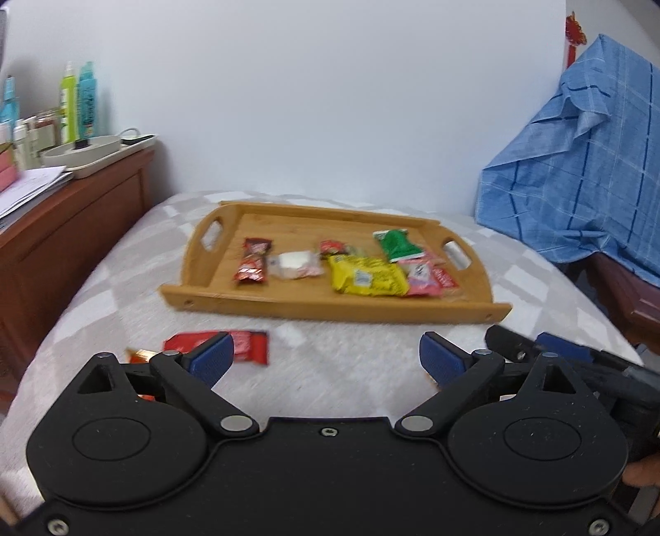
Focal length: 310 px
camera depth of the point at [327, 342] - 28.2 centimeters.
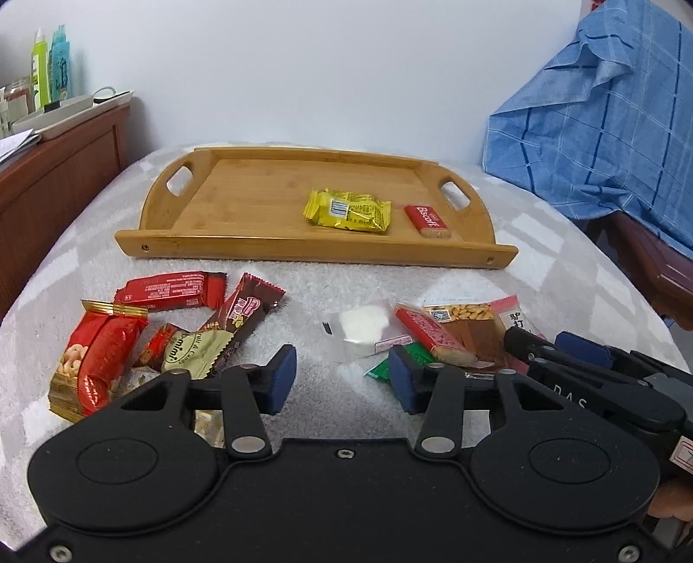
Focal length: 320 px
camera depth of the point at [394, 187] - 42.1 centimeters.
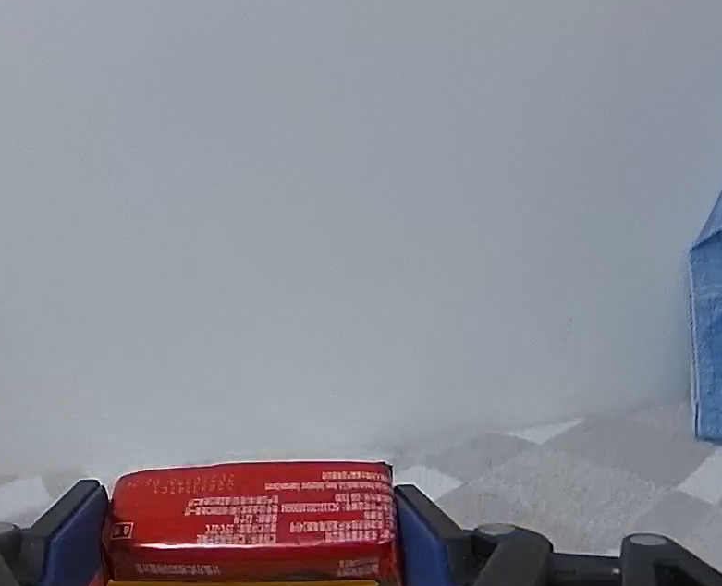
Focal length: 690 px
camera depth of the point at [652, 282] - 56.2 centimeters.
